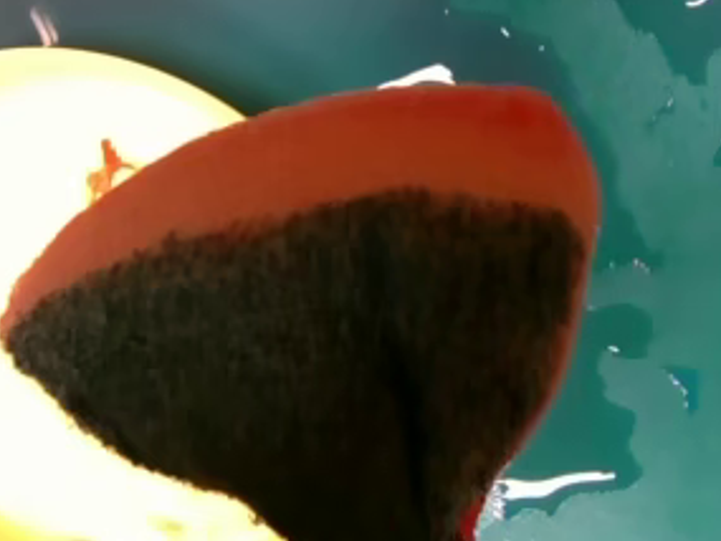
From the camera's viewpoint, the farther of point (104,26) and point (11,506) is point (11,506).
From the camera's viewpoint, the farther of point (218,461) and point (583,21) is point (583,21).
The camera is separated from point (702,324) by 8.6 inches.
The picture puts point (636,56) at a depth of 7.9 inches.
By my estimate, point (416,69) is 8.4 inches from the camera.
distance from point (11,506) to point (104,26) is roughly 6.7 inches
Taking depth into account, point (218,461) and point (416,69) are 6.2 inches apart.
